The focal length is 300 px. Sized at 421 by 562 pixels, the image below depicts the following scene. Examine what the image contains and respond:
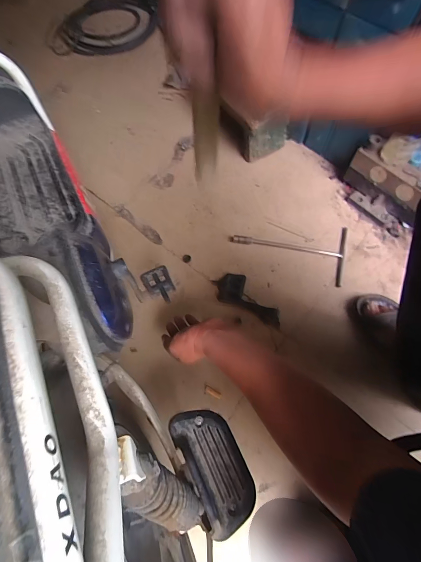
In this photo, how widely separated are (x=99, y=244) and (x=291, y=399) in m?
0.386

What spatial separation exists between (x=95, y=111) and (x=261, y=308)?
35.25 inches

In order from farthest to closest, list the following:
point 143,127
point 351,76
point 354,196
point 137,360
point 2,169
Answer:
point 143,127 → point 354,196 → point 137,360 → point 2,169 → point 351,76

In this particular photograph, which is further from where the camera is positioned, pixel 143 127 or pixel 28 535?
pixel 143 127

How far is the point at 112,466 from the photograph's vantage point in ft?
0.678

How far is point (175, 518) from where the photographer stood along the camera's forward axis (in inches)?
11.05

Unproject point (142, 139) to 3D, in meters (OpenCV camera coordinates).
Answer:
(-0.229, -0.469, 1.008)

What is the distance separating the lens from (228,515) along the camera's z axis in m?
0.383

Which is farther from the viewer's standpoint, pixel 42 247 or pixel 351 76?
pixel 42 247

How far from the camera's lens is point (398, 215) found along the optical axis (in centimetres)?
86.0

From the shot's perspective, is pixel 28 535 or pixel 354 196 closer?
pixel 28 535

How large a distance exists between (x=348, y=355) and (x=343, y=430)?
403mm

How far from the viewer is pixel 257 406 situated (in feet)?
1.272

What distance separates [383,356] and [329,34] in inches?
29.43

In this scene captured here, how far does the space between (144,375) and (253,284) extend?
34.8 centimetres

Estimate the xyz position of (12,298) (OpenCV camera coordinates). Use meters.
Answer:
(-0.130, 0.012, 0.192)

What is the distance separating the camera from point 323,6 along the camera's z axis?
2.304 feet

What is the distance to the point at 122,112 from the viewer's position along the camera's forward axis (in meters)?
1.056

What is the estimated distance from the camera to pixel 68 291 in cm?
28.4

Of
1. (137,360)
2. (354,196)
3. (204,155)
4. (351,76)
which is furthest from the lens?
(354,196)

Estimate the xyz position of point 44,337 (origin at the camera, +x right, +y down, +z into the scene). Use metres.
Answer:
(-0.159, 0.055, 0.281)

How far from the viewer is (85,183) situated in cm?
92.0

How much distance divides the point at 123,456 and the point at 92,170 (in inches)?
36.68
